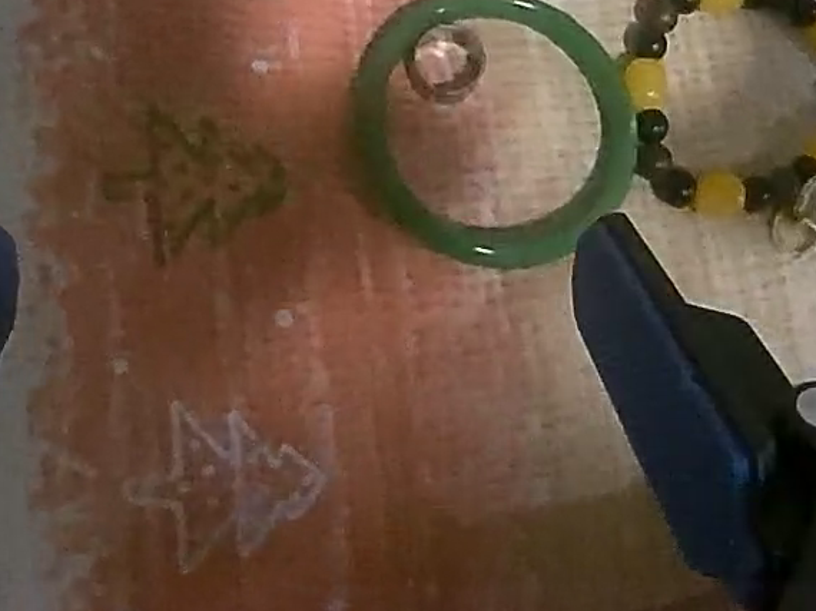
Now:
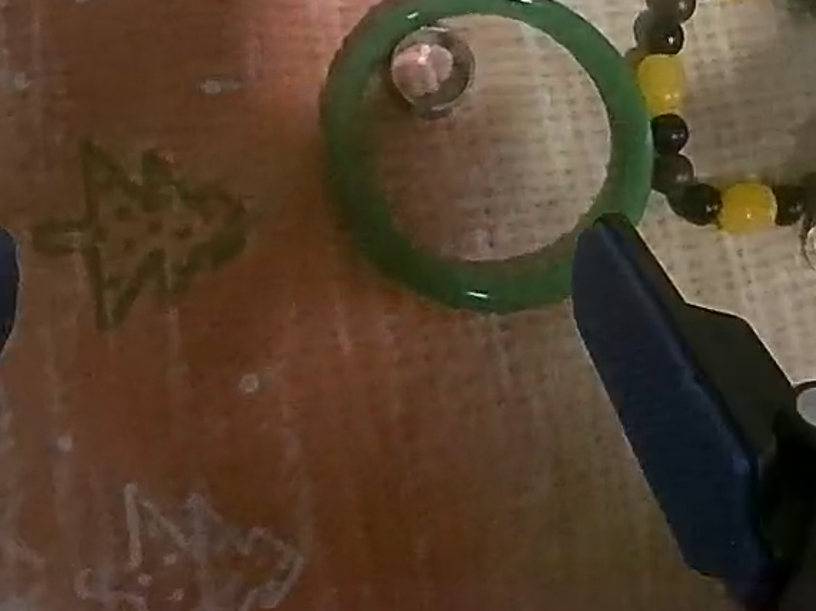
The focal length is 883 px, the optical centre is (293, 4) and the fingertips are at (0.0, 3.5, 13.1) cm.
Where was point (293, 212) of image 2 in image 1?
[326, 174]
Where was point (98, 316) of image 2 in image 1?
[156, 253]
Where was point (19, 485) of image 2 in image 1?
[75, 402]
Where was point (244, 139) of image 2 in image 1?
[285, 111]
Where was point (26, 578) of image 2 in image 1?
[76, 487]
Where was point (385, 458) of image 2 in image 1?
[399, 392]
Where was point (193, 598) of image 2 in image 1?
[227, 507]
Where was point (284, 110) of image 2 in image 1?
[320, 89]
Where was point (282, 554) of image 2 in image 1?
[306, 471]
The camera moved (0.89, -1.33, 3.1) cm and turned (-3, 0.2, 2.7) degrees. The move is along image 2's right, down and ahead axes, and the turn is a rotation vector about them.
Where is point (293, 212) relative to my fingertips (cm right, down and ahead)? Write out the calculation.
In image 1: (326, 174)
Lens distortion: small
Corrected for the turn = (326, 174) rotated by (3, -0.2, -2.7) degrees = (329, 125)
Shift in y = 125 - 212 = -87 px
Pixels from centre = 125 - 4 = 121 px
Depth = (focal length × move down - pixels from centre × move ahead) / shift = (883 × (-1.33) - 121 × 3.1) / (-87) = (-1174.39 - 375.1) / (-87) = -1549.49 / (-87) = 17.8 cm
Right of the camera = (x - centre x) × depth / focal length = (293 - 293) × 17.8 / 883 = 0.0 cm
Down from the camera = (y - centre y) × depth / focal length = (212 - 4) × 17.8 / 883 = 4.2 cm
From the fingertips = (right, down, depth) - fingertips = (0.0, 4.2, 17.8) - (0.0, 3.5, 13.1) = (0.0, 0.7, 4.7) cm
Would the fingertips close on that exact spot? no
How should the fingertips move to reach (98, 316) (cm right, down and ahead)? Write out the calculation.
In image 1: (156, 253)
Lens distortion: too large to triangulate
Depth ≈ 16.1 cm
Right of the camera ≈ -3.8 cm
Down from the camera ≈ 6.1 cm
From the fingertips = (right, down, depth) - fingertips = (-3.8, 6.1, 16.1) - (0.0, 3.5, 13.1) = (-3.8, 2.6, 3.0) cm
Would the fingertips close on that exact spot? no
